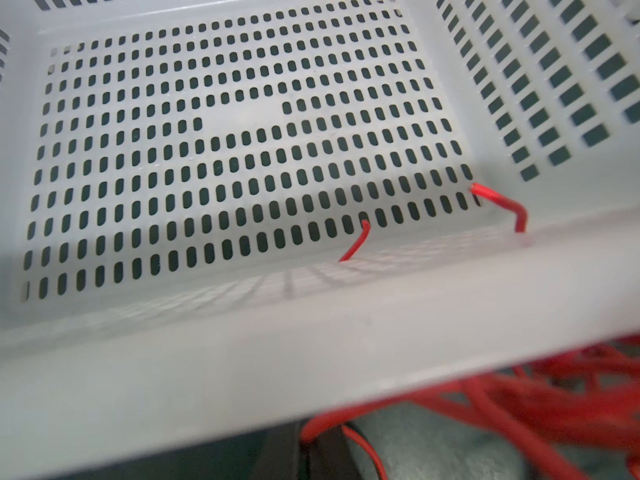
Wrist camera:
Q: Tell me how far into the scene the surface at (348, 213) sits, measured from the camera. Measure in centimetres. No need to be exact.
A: Roughly 15 cm from the viewpoint.
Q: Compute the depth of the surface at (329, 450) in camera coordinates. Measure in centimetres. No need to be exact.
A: It's about 7 cm away.
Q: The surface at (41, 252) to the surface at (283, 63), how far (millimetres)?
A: approx 179 mm
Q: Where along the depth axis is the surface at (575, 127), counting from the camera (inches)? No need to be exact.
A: The surface at (575, 127) sits about 5 in away.
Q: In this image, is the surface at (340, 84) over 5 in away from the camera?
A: Yes.
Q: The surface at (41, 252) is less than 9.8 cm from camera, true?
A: No.
